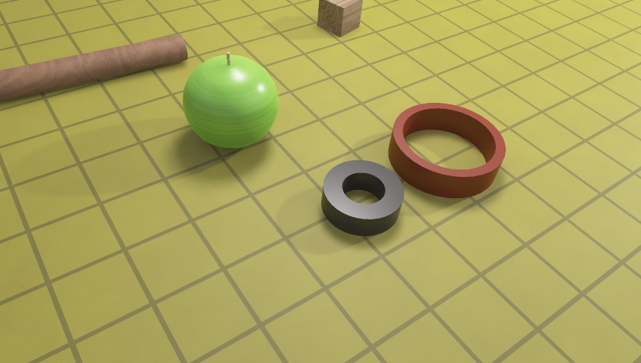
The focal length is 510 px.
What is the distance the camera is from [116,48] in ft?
1.52

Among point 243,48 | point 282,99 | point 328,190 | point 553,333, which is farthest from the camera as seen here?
point 243,48

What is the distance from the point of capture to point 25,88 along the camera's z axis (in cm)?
43.2

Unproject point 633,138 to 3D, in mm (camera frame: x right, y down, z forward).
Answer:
(291, -40, 470)

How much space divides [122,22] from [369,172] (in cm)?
34.1

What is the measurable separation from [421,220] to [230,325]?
160 mm

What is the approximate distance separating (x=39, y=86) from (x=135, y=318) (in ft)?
0.81

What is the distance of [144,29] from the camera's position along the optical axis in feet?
1.76

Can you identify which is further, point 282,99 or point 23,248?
point 282,99

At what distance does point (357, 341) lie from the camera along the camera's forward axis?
307mm

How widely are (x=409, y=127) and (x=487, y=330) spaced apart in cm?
18.8

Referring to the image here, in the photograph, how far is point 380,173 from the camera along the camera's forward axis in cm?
38.4

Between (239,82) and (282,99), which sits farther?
(282,99)

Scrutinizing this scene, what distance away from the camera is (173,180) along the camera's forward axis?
1.275 ft

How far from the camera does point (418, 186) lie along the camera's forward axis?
15.73 inches

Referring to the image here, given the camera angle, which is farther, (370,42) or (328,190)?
(370,42)

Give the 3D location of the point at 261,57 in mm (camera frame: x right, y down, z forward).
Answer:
(-61, -126, 517)

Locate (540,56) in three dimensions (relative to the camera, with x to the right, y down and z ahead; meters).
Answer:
(0.245, -0.139, 0.561)

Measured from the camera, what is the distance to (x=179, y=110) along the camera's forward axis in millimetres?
449

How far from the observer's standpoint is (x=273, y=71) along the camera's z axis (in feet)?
1.65

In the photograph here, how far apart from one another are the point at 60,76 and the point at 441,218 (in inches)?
13.59

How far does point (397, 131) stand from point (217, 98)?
0.479 feet

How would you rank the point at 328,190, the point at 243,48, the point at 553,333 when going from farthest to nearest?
the point at 243,48 > the point at 328,190 > the point at 553,333
